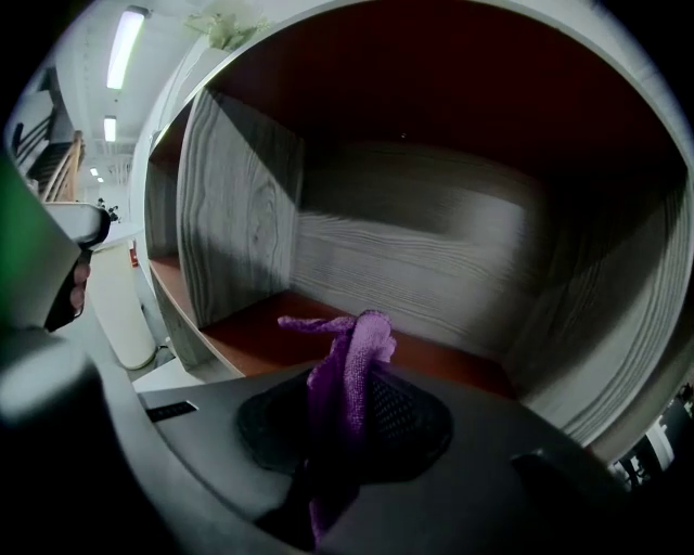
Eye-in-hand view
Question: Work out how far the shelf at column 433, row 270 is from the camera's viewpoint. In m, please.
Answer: 0.156 m.

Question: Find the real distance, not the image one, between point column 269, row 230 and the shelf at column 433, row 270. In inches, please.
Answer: 7.1 in.

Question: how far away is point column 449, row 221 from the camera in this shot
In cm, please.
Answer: 13.9 cm.

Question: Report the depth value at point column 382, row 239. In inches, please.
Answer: 6.7 in.

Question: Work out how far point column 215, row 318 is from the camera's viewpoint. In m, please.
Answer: 0.130 m.

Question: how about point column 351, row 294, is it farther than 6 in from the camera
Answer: Yes.

